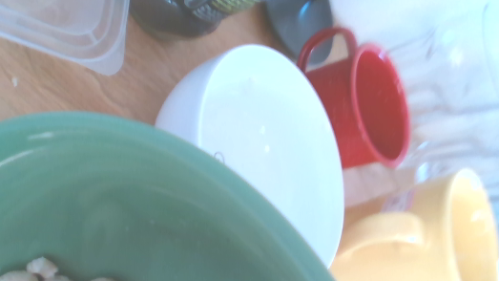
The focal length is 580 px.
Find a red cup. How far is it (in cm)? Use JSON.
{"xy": [367, 105], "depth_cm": 46.0}
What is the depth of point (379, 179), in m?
0.555
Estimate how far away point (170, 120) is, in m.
0.286
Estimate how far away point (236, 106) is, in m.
0.359
